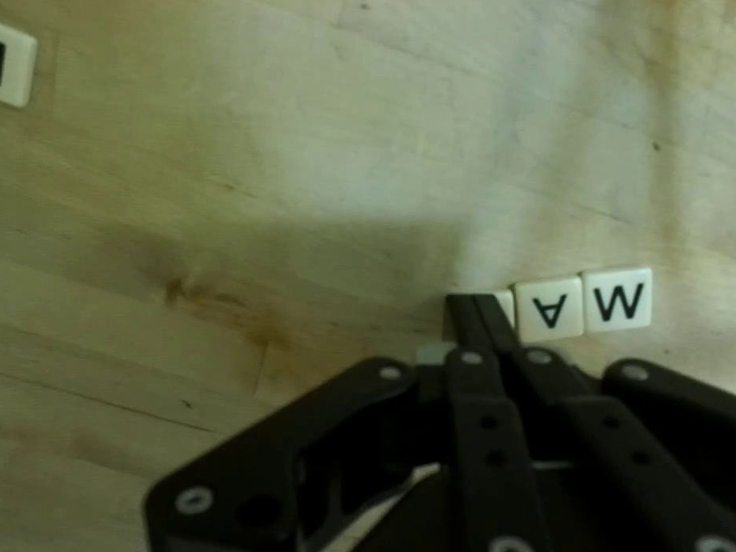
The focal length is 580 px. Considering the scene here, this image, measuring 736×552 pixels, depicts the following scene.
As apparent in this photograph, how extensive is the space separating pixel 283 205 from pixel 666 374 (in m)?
0.105

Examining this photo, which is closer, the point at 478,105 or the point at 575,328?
the point at 478,105

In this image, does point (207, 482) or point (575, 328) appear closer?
point (207, 482)

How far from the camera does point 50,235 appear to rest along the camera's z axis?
0.569ft

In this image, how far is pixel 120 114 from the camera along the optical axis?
15.8 cm

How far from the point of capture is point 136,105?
157 millimetres

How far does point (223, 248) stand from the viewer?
173 mm

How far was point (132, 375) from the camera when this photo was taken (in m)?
0.192

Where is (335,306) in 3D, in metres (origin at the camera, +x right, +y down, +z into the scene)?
(-0.010, 0.009, 0.178)

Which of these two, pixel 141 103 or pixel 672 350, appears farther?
pixel 672 350

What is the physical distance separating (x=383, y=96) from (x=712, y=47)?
82mm

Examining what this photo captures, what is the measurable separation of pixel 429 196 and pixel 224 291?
6.8 centimetres

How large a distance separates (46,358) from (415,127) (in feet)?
0.461

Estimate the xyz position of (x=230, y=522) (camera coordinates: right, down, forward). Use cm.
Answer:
(-2.0, 3.6, 8.4)

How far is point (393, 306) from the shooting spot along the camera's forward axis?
0.177 meters

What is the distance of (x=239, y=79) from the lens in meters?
0.153

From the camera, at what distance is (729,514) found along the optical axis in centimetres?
7.6
